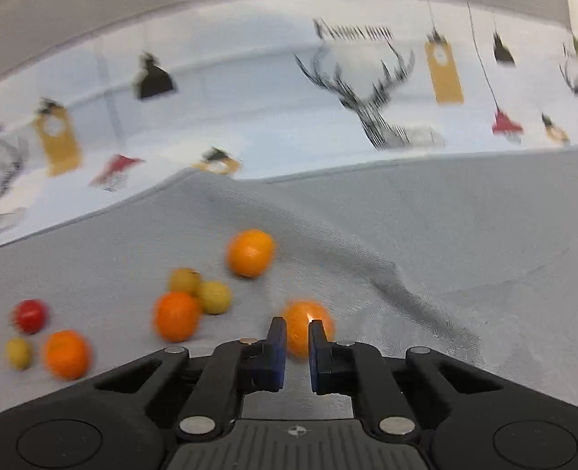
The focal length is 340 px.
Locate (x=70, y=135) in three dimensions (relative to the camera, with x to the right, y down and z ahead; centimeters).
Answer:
(-31.2, -14.5, 39.7)

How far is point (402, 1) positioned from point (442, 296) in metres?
0.450

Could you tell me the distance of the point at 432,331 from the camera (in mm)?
204

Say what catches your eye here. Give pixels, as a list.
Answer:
- orange fruit (301, 324)

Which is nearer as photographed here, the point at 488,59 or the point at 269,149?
the point at 269,149

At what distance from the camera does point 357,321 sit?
0.718 feet

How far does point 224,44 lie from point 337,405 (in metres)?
0.424

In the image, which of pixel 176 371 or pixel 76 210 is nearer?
pixel 176 371

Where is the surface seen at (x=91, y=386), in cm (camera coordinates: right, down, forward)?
(-4.9, 3.6, 6.7)

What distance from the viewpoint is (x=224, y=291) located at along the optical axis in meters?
0.241

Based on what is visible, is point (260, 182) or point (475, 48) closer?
point (260, 182)

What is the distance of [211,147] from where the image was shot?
426mm

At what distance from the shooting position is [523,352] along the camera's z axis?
0.181 m

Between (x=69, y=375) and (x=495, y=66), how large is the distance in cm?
71.4

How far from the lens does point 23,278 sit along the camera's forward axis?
0.268 m

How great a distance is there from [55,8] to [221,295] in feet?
1.489

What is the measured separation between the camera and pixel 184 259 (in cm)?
27.7

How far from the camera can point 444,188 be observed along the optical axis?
34.3cm
